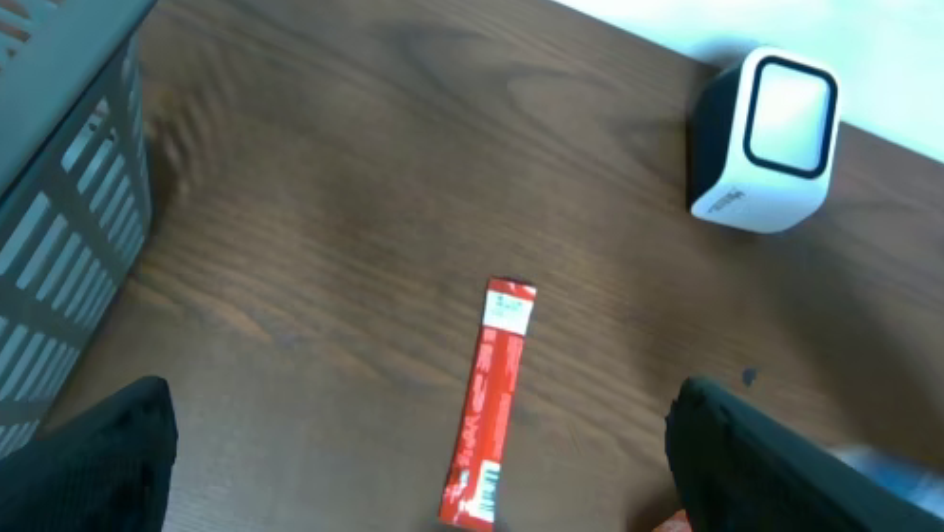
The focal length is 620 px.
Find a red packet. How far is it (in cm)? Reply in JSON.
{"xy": [468, 496], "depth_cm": 37.9}
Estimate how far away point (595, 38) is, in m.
0.543
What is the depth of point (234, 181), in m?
0.421
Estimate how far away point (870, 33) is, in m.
0.492
